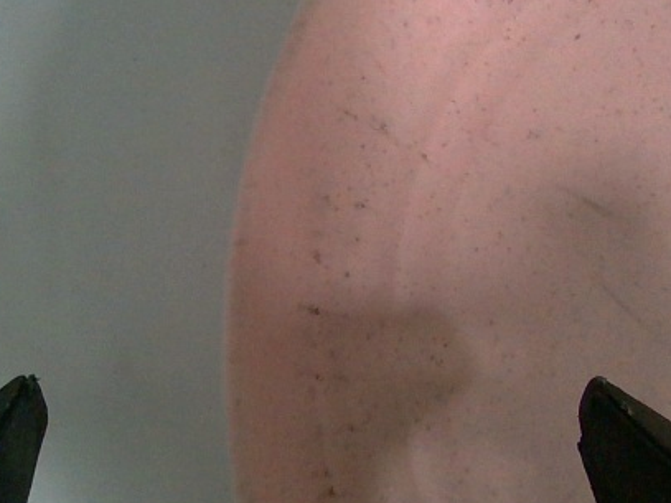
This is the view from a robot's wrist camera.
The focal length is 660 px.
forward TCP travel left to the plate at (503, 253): 0.03 metres
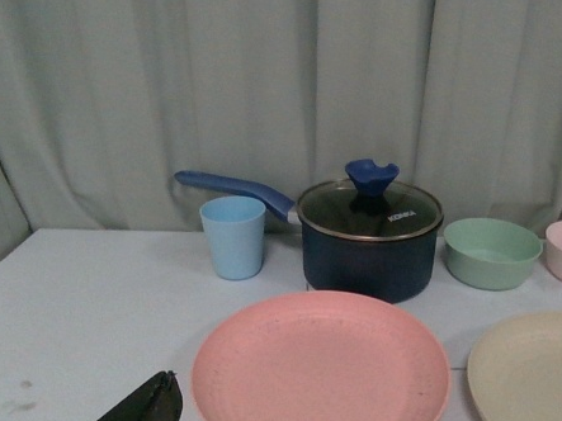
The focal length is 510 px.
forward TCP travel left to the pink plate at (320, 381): 0.28 metres
